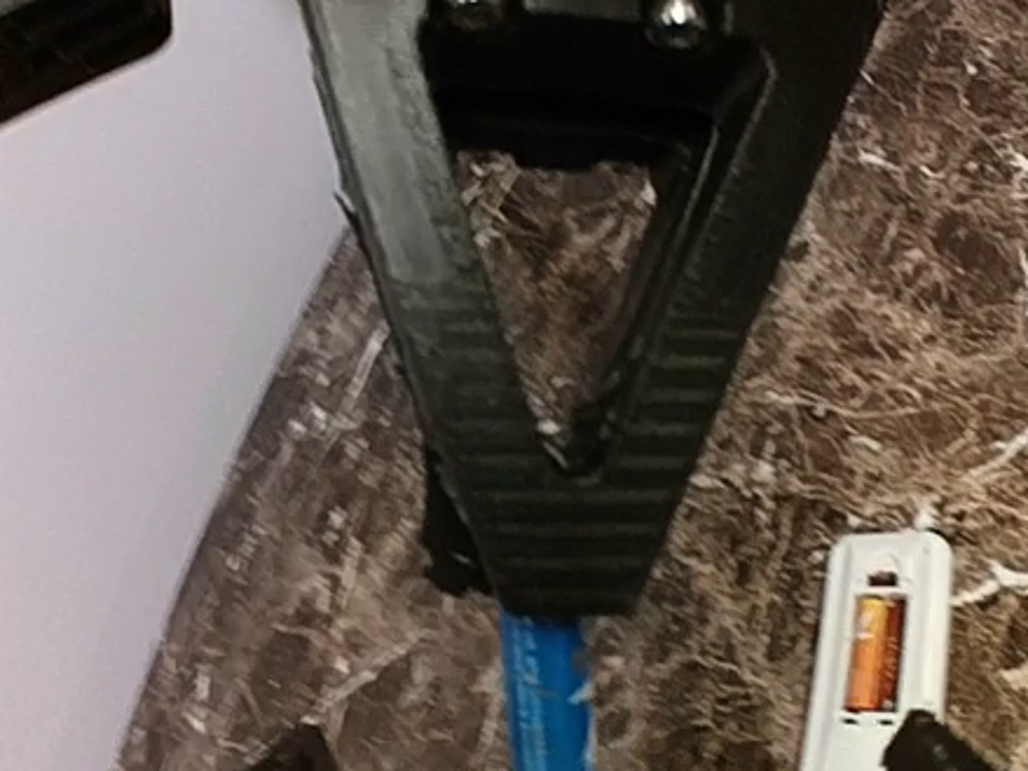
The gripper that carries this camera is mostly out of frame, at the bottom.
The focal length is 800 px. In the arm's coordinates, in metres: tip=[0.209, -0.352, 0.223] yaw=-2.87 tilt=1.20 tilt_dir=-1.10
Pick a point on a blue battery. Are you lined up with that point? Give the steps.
Blue battery: pixel (551, 690)
Where the gripper would land if lowered vertically: (615, 766)
Error right in the image ≈ 0.003 m
Error up in the image ≈ 0.006 m
Image right, in the arm's axes = (cos(yaw), sin(yaw)) = (cos(-2.87), sin(-2.87)) = (-0.963, -0.268)
Image up, in the arm's axes = (-sin(yaw), cos(yaw)) = (0.268, -0.963)
Move = error right × image right + error up × image up = 0.003 × (-0.963, -0.268) + 0.006 × (0.268, -0.963) = (-0.001, -0.007) m
Goal = tip + move = (0.209, -0.352) + (-0.001, -0.007) = (0.208, -0.359) m
Length of the move = √((-0.001)² + (-0.007)²) = 0.007 m
Lined up (within 0.02 m)? 0.007 < 0.02, so yes
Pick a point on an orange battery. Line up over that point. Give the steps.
Orange battery: pixel (879, 612)
Where the gripper would land if lowered vertically: (615, 766)
Error right in the image ≈ 0.009 m
Error up in the image ≈ 0.088 m
Image right, in the arm's axes = (cos(yaw), sin(yaw)) = (cos(-2.87), sin(-2.87)) = (-0.963, -0.268)
Image up, in the arm's axes = (-sin(yaw), cos(yaw)) = (0.268, -0.963)
Move = error right × image right + error up × image up = 0.009 × (-0.963, -0.268) + 0.088 × (0.268, -0.963) = (0.015, -0.087) m
Goal = tip + move = (0.209, -0.352) + (0.015, -0.087) = (0.224, -0.439) m
Length of the move = √(0.015² + (-0.087)²) = 0.088 m
Lined up already (within 0.02 m)? 0.088 ≥ 0.02, so no
